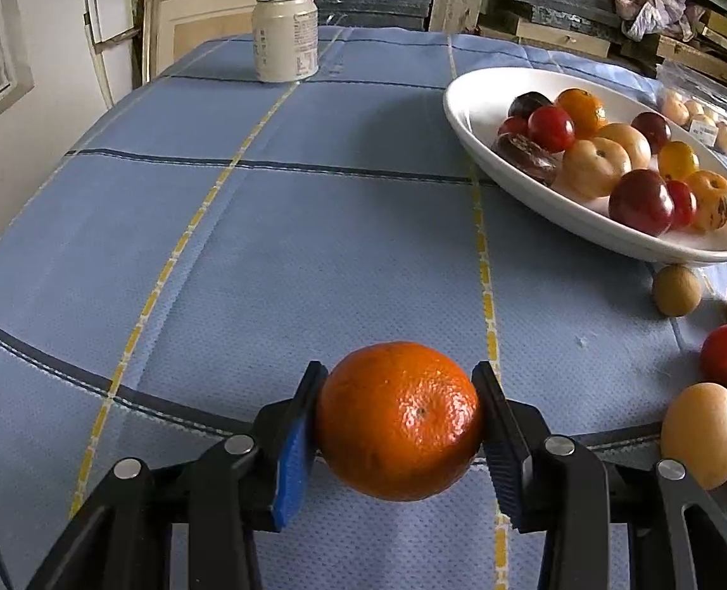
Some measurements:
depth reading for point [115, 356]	14.7 cm
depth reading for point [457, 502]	11.5 cm
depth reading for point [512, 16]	99.0 cm
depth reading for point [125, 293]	16.9 cm
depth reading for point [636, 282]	17.4 cm
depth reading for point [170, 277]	17.7 cm
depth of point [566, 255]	18.7 cm
